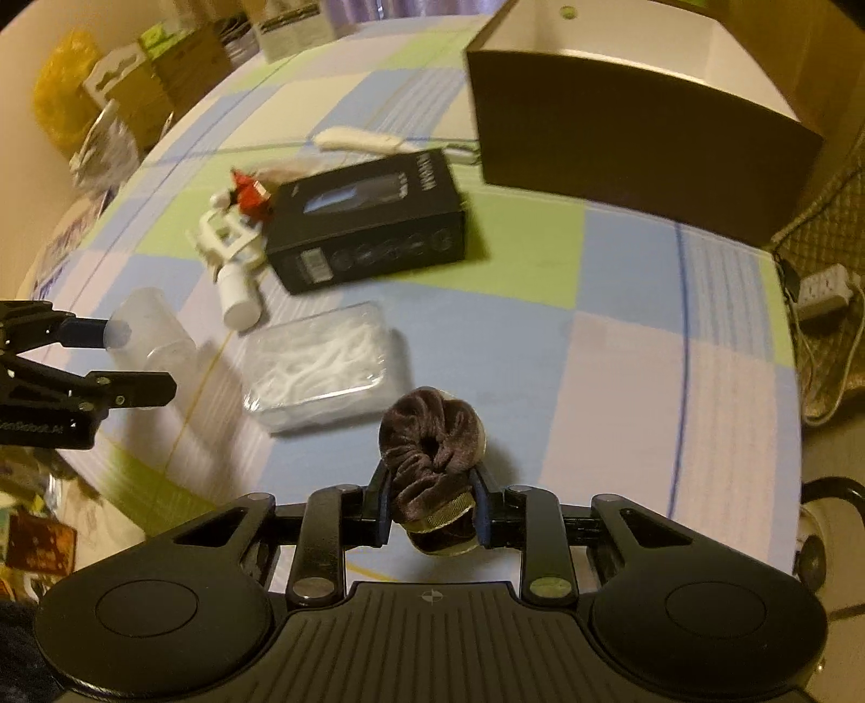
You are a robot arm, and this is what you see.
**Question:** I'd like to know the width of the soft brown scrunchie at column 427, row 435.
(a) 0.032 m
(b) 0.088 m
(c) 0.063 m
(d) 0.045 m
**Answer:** a

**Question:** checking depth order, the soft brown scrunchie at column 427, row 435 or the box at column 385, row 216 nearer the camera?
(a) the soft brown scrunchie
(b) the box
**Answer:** a

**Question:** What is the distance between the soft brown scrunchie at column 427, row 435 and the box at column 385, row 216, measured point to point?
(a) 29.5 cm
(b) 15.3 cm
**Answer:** b

